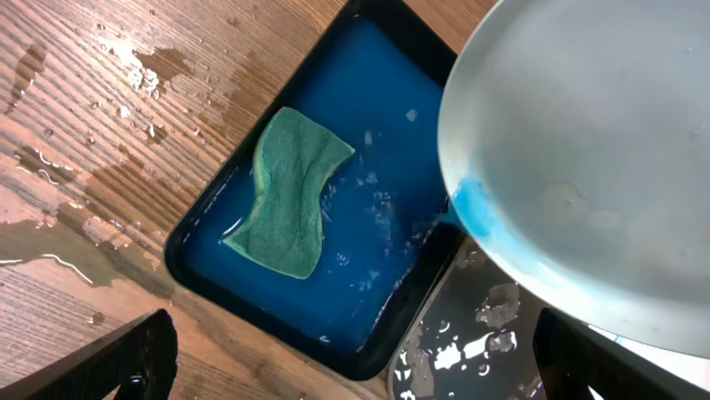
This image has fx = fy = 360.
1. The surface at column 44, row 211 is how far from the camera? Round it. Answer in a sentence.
From the viewpoint of this photo, the surface at column 44, row 211 is 0.24 meters away.
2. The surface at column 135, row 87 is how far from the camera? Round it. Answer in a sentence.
From the viewpoint of this photo, the surface at column 135, row 87 is 0.26 meters away.
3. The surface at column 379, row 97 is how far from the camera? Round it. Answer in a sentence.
From the viewpoint of this photo, the surface at column 379, row 97 is 0.32 meters away.
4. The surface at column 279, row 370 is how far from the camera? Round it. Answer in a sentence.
From the viewpoint of this photo, the surface at column 279, row 370 is 0.29 meters away.
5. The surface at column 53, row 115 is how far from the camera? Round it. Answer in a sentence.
From the viewpoint of this photo, the surface at column 53, row 115 is 0.24 meters away.
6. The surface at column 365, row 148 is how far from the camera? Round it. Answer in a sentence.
From the viewpoint of this photo, the surface at column 365, row 148 is 0.32 meters away.
